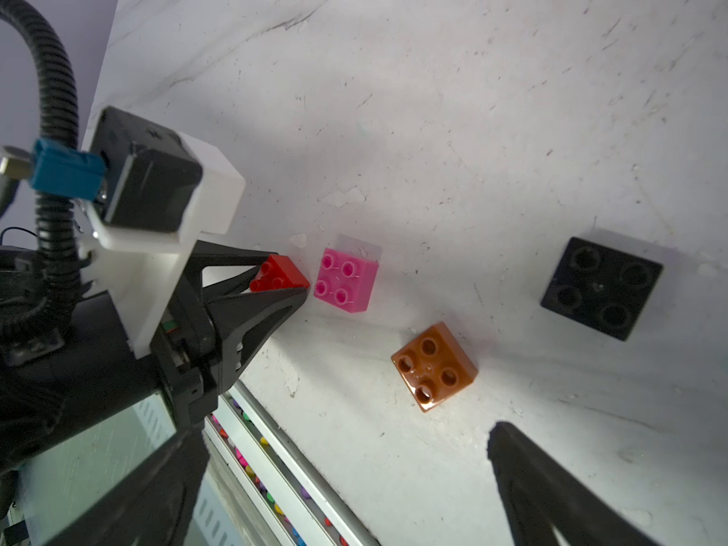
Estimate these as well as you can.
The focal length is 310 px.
the pink brick at (345, 280) is the destination; in depth from the camera, the black brick at (600, 288) goes farther
If the robot picked up the black brick at (600, 288), it would carry it to the red brick at (279, 275) by moving it to the left in the frame.
direction to move the orange-brown brick at (433, 366) to reach the black brick at (600, 288), left or right: right
the on-screen vertical direction for getting the red brick at (279, 275) to the orange-brown brick at (433, 366) is down
In image terms, the vertical direction the orange-brown brick at (433, 366) must move to reach the pink brick at (345, 280) is up.
the depth move for the black brick at (600, 288) to reach the red brick at (279, 275), relative to the camera, is farther
Which way the pink brick at (345, 280) moves to reach the black brick at (600, 288), left or right in the image: right.
